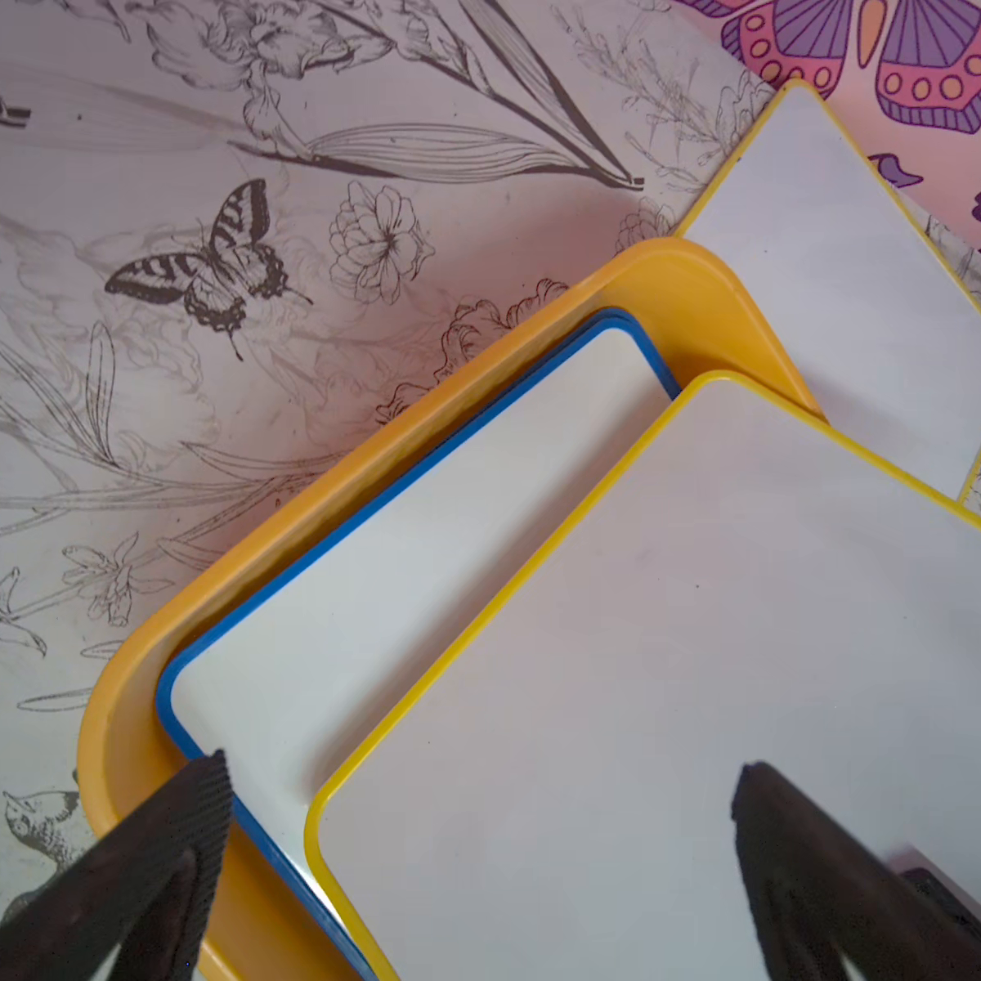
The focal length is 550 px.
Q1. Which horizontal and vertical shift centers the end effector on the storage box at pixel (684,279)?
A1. Right by 104 mm / up by 46 mm

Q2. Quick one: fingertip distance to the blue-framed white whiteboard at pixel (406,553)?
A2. 168 mm

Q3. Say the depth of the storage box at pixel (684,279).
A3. 286 mm

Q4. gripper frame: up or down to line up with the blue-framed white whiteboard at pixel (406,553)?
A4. Down

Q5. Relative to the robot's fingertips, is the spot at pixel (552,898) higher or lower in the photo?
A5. Lower

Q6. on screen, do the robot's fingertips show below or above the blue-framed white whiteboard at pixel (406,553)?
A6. Below

